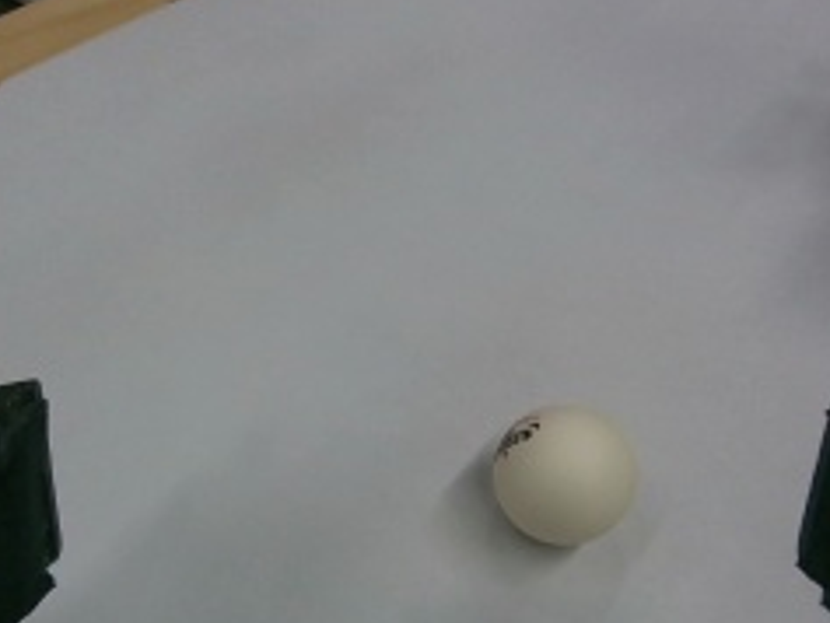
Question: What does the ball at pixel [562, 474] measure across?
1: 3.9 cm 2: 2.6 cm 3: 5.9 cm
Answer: 1

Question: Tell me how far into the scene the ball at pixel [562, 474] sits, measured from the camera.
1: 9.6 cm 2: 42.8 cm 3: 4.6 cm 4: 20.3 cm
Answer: 4

